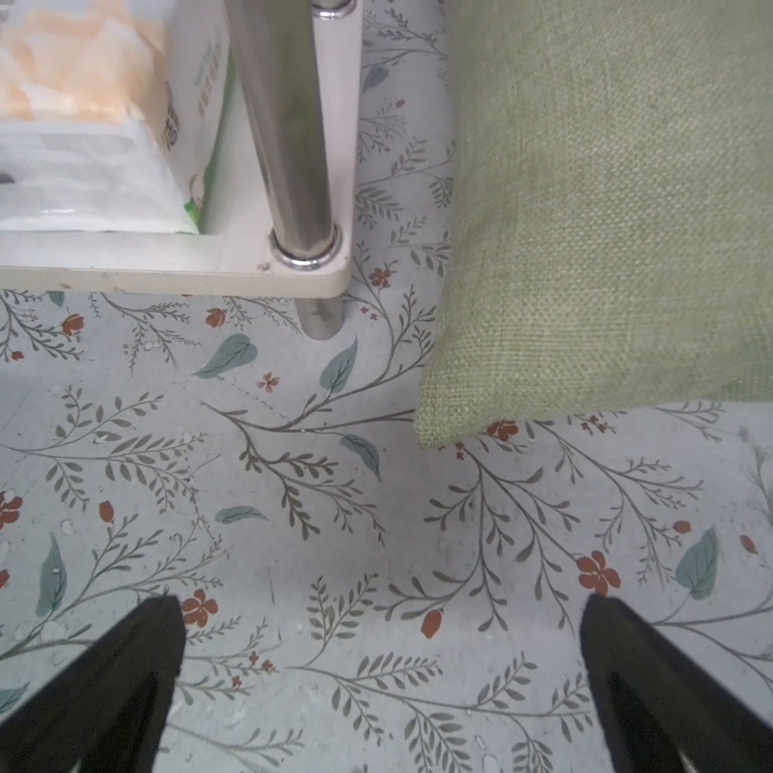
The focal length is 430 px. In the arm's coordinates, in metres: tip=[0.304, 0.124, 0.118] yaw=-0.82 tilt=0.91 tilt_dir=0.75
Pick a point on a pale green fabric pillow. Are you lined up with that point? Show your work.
Pale green fabric pillow: at (732, 172)
Spot straight below the gripper: (382, 615)
Gap right in the picture ≈ 0.110 m
Gap up in the picture ≈ 0.119 m
Picture right, in the arm's axes = (cos(yaw), sin(yaw)) = (cos(-0.82), sin(-0.82)) = (0.682, -0.731)
Picture up, in the arm's axes = (-sin(yaw), cos(yaw)) = (0.731, 0.682)
Move = gap right · picture right + gap up · picture up = 0.110 · (0.682, -0.731) + 0.119 · (0.731, 0.682) = (0.162, 0.001) m
New position = tip + move = (0.304, 0.124) + (0.162, 0.001) = (0.466, 0.125) m
Distance to move = √(0.162² + 0.001²) = 0.162 m
Lined up (within 0.02 m)? 0.162 ≥ 0.02, so no
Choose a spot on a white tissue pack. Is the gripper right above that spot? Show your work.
White tissue pack: at (53, 105)
Spot straight below the gripper: (382, 615)
Gap right in the picture ≈ -0.102 m
Gap up in the picture ≈ 0.134 m
Picture right, in the arm's axes = (cos(yaw), sin(yaw)) = (cos(-0.82), sin(-0.82)) = (0.682, -0.731)
Picture up, in the arm's axes = (-sin(yaw), cos(yaw)) = (0.731, 0.682)
Move = gap right · picture right + gap up · picture up = -0.102 · (0.682, -0.731) + 0.134 · (0.731, 0.682) = (0.028, 0.166) m
New position = tip + move = (0.304, 0.124) + (0.028, 0.166) = (0.332, 0.290) m
Distance to move = √(0.028² + 0.166²) = 0.168 m
Lined up (within 0.02 m)? 0.168 ≥ 0.02, so no
